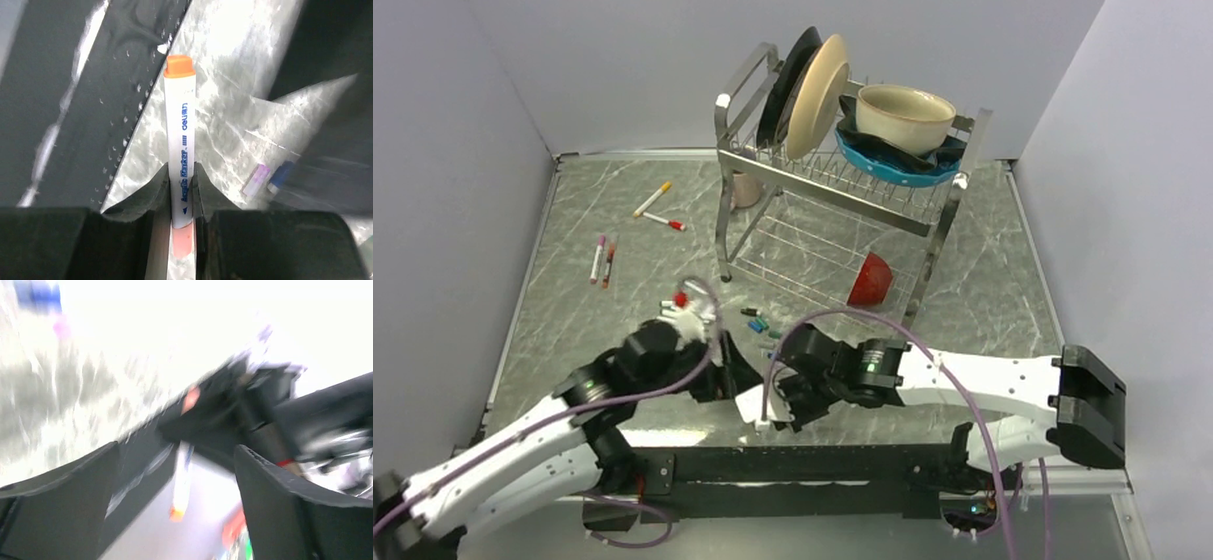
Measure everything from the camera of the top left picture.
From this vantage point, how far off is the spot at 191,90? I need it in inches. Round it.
around 4 in

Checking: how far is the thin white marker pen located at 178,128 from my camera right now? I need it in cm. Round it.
around 10 cm

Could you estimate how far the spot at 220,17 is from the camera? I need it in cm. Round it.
around 22 cm

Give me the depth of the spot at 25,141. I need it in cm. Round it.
around 20 cm

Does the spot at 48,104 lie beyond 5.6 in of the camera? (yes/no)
yes

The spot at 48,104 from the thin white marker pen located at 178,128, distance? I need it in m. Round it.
around 0.16 m

